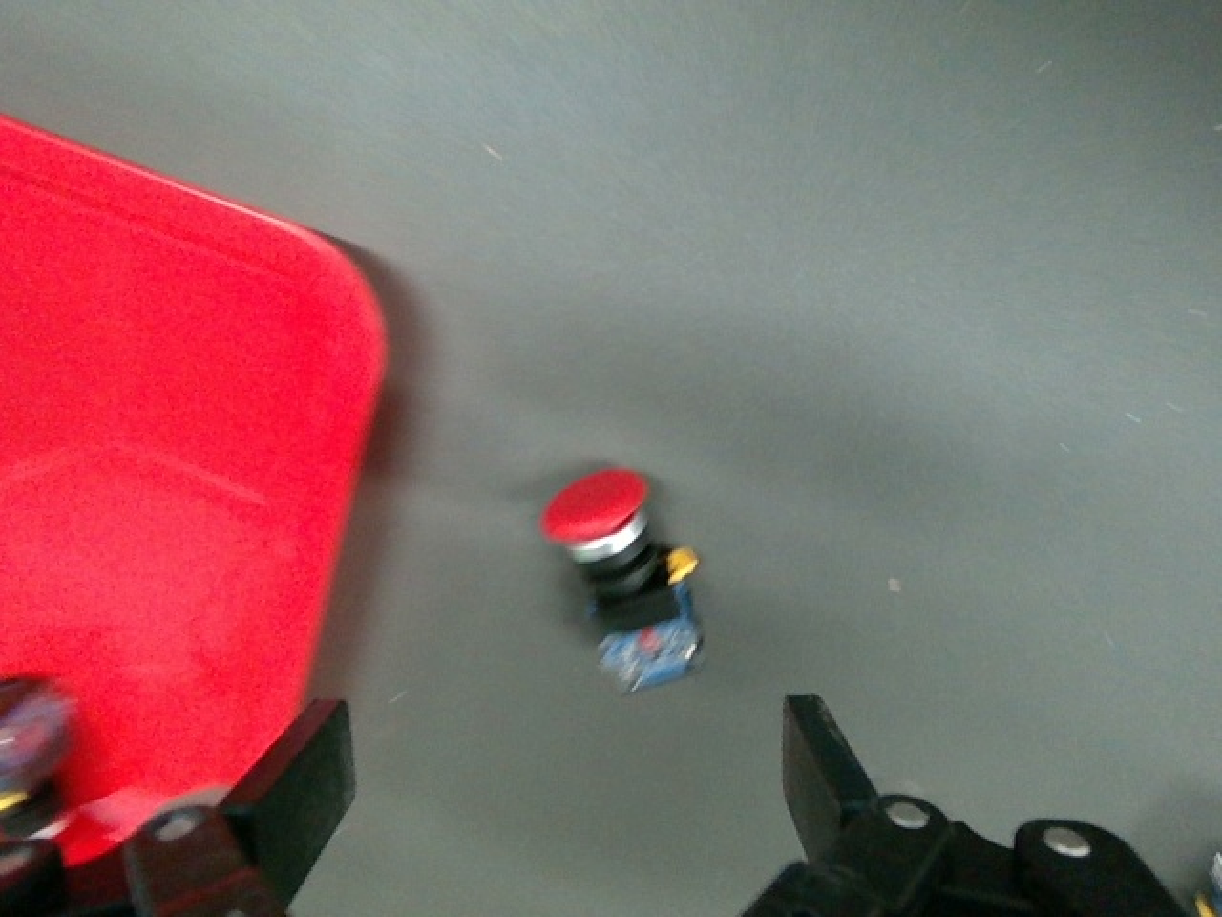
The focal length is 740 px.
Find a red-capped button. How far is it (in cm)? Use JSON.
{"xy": [596, 505], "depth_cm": 26.7}
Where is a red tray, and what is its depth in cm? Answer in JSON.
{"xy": [193, 348], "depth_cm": 26.7}
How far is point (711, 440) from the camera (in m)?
0.279
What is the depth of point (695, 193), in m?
0.247
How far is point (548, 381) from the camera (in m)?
0.271
